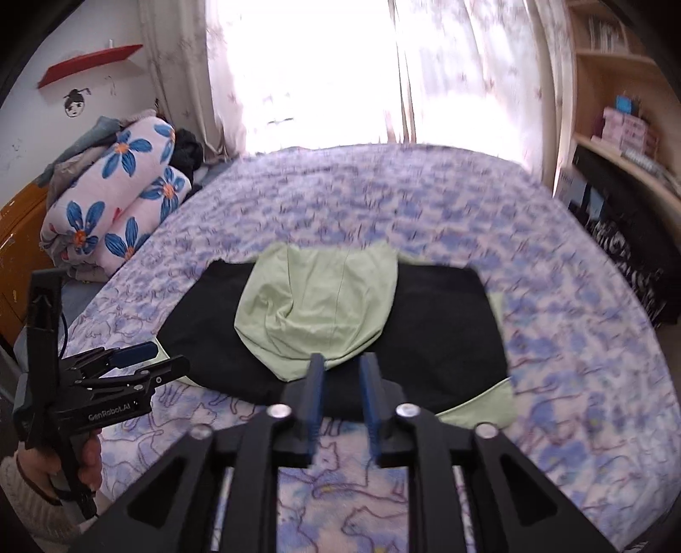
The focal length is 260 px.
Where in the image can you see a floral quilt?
(114, 203)

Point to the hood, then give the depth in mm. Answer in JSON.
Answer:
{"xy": [315, 306], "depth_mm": 404}

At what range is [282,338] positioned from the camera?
1.126 feet

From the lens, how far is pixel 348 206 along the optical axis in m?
0.666

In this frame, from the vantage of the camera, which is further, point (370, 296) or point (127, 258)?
point (127, 258)

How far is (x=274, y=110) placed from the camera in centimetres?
117.7

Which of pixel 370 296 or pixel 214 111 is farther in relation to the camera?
pixel 214 111

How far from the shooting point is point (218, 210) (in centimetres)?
77.2

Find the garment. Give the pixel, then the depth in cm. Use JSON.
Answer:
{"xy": [443, 323], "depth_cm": 35.1}

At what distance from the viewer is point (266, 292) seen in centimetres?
41.1

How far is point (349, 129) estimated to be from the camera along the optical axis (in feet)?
3.960

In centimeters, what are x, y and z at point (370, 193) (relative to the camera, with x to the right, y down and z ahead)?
(8.1, -28.5, 70.6)

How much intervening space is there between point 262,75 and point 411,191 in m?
1.141

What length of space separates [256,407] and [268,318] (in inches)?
5.42

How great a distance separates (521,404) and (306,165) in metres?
1.070

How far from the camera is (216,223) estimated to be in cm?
71.2

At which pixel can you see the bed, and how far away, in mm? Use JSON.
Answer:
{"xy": [553, 263], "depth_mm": 428}

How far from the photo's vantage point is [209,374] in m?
0.333

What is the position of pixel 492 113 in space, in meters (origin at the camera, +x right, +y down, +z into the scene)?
(0.767, -0.912, 0.926)

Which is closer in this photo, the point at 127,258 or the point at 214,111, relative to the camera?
the point at 127,258

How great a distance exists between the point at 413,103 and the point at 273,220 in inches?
38.70
